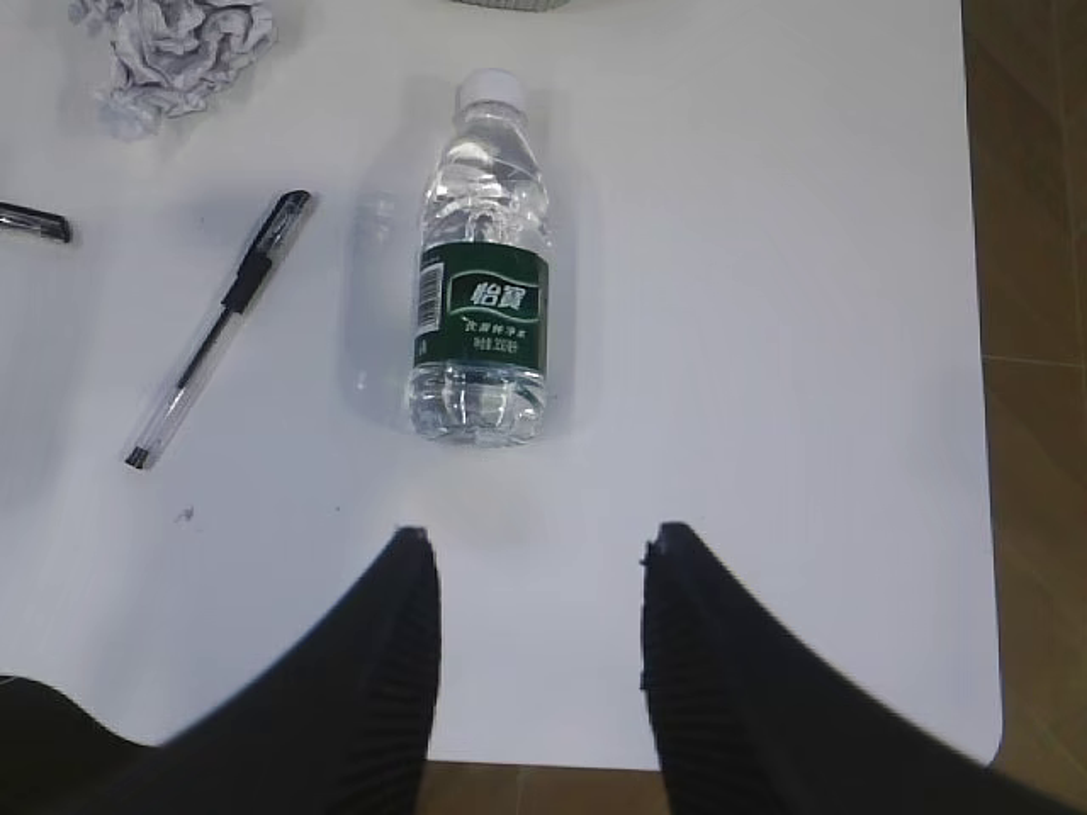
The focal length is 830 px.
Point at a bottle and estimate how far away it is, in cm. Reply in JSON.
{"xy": [478, 391], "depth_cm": 35.3}
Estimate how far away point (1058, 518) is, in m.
1.16
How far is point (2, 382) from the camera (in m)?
0.38
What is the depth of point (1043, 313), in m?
1.22
